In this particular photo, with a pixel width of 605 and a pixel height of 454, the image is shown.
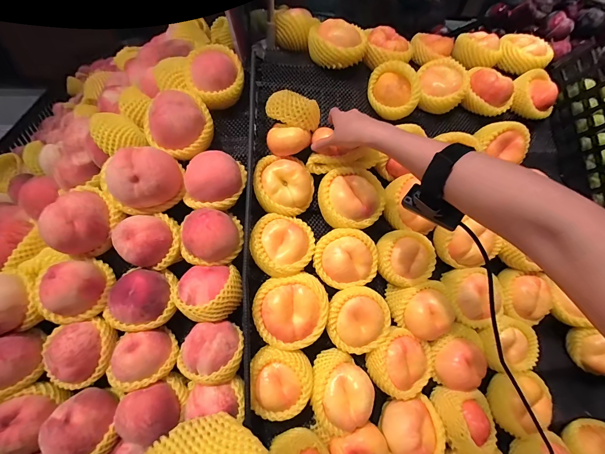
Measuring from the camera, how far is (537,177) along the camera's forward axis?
0.788 ft

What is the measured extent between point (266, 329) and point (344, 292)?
0.13m

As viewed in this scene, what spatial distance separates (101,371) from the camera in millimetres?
407

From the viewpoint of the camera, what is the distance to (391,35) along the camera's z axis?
56.7 centimetres

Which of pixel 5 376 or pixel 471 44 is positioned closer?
pixel 5 376

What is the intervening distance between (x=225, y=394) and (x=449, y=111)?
0.65 meters

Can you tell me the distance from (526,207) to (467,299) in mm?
309

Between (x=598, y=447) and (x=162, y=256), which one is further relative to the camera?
(x=598, y=447)

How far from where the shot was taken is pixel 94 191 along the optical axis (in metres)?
0.44

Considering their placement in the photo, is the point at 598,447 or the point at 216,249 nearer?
the point at 216,249

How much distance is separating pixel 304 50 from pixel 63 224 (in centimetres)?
51.5

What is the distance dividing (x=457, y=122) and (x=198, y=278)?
0.58 m

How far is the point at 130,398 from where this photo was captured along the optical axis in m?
0.39

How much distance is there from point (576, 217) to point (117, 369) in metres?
0.53

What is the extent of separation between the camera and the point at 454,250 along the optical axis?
0.51 metres

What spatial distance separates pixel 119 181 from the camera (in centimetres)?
41.0

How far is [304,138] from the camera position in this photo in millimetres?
468

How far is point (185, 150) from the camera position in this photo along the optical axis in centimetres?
47.1

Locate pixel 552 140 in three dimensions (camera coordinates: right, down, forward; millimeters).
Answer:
(548, -190, 630)

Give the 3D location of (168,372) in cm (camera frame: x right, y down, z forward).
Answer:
(-19.6, 21.2, 41.8)

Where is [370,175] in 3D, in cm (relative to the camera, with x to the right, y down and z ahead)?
(11.5, -8.7, 48.7)
